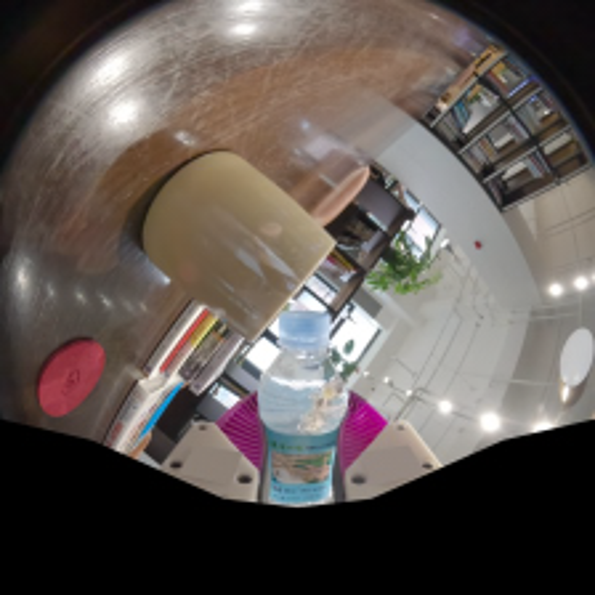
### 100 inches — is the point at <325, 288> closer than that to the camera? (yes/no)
No

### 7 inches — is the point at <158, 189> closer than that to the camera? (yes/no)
Yes

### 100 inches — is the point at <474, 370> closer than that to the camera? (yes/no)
No

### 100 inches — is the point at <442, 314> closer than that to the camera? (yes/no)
No

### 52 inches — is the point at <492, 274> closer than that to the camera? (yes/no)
No

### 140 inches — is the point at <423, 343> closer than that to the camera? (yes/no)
No

